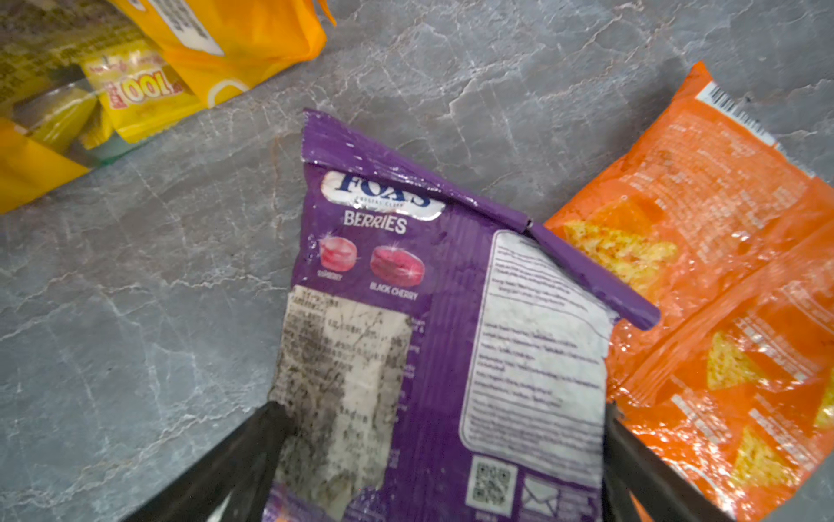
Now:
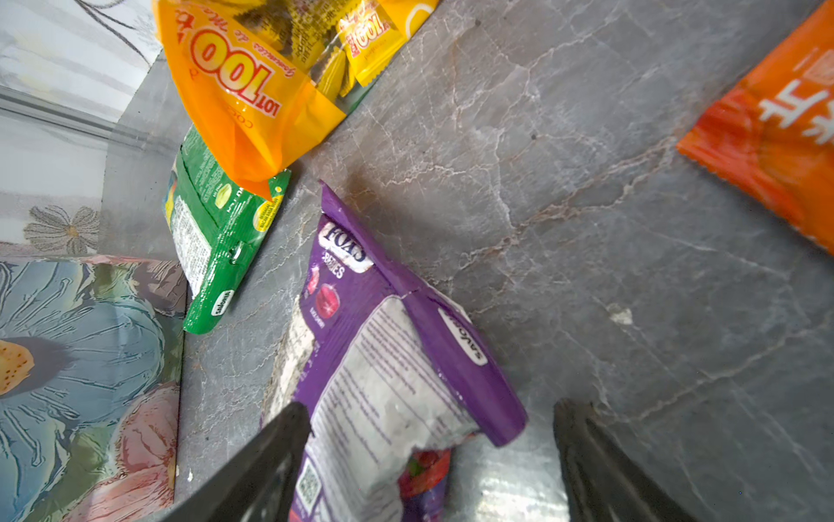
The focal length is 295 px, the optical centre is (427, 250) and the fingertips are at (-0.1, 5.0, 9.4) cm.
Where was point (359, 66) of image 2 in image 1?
[124, 120]
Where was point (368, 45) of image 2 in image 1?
[144, 102]
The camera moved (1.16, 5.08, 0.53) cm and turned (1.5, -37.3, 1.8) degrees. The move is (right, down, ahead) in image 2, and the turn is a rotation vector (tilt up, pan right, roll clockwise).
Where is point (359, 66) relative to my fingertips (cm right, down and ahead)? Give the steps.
In image 1: (124, 120)
Lens distortion: small
Without the rotation = (124, 120) rotated by (-1.5, 37.3, -1.8) degrees = (382, 170)
Parallax in y = 170 - 66 = 104 px
Pixels from centre = 170 - 250 = -80 px
Depth = (focal length * move down - pixels from centre * move ahead) / parallax = (295 * 5.08 - (-80) * 0.53) / 104 = (1498.6 - (-42.4)) / 104 = 1541 / 104 = 14.8 cm
Right of the camera ≈ -3.5 cm
Down from the camera ≈ -8.6 cm
From the fingertips = (right, down, depth) - fingertips = (-3.5, -8.6, 14.8) - (-0.1, 5.0, 9.4) = (-3.4, -13.6, 5.4) cm
Between the fingers? no
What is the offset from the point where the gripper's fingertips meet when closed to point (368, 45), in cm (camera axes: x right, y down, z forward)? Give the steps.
In image 1: (144, 102)
Lens distortion: small
Without the rotation = (144, 102) rotated by (-1.5, 37.3, -1.8) degrees = (392, 155)
Parallax in y = 155 - 45 = 110 px
Pixels from centre = 155 - 250 = -95 px
Depth = (focal length * move down - pixels from centre * move ahead) / parallax = (295 * 5.08 - (-95) * 0.53) / 110 = (1498.6 - (-50.35)) / 110 = 1548.95 / 110 = 14.1 cm
Right of the camera ≈ -2.9 cm
Down from the camera ≈ -9.2 cm
From the fingertips = (right, down, depth) - fingertips = (-2.9, -9.2, 14.1) - (-0.1, 5.0, 9.4) = (-2.8, -14.2, 4.7) cm
Between the fingers? no
